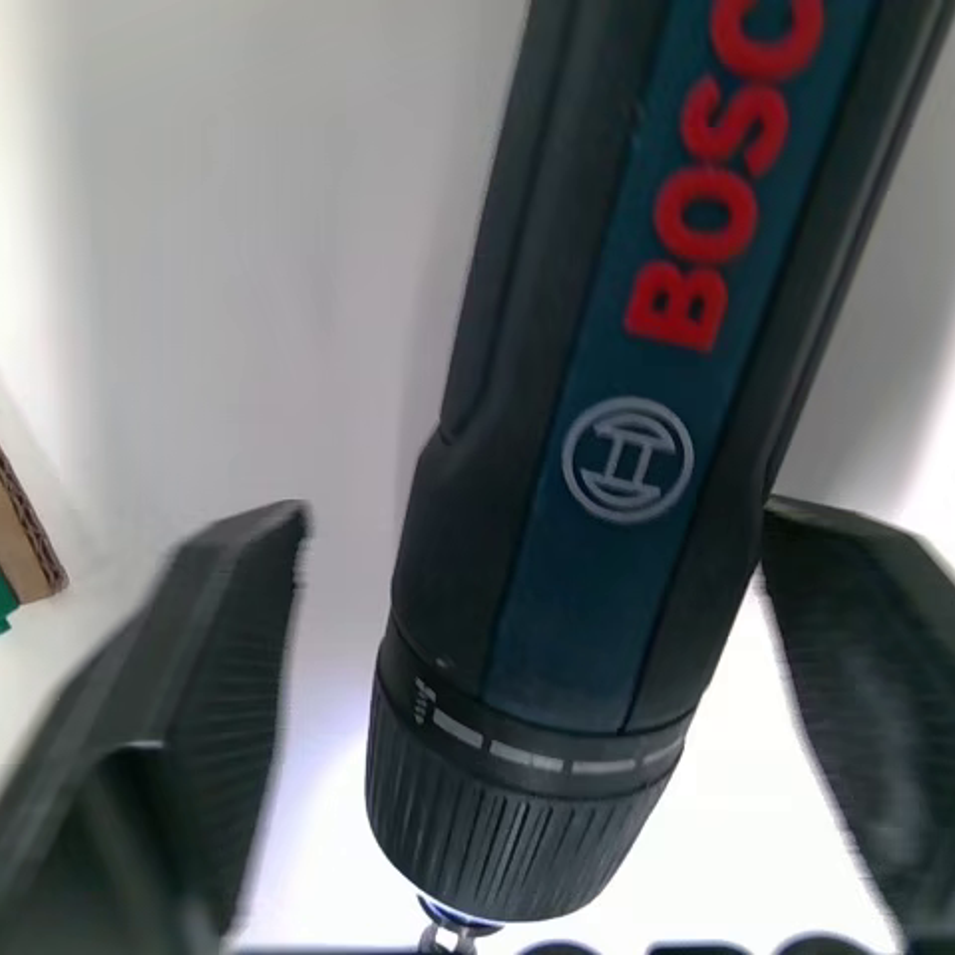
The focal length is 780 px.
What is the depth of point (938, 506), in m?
0.104
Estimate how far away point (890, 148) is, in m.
0.069
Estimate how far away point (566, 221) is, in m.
0.071
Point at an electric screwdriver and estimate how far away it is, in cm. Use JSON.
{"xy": [697, 154], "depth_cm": 6.6}
